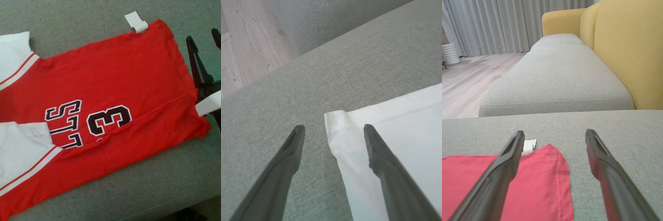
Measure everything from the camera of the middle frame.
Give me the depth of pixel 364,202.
100 millimeters, roughly.
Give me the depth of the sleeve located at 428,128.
113 millimeters, roughly.
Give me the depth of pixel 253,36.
742 millimeters, roughly.
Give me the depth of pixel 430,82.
134 millimeters, roughly.
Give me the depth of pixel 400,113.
125 millimeters, roughly.
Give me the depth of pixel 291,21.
342 millimeters, roughly.
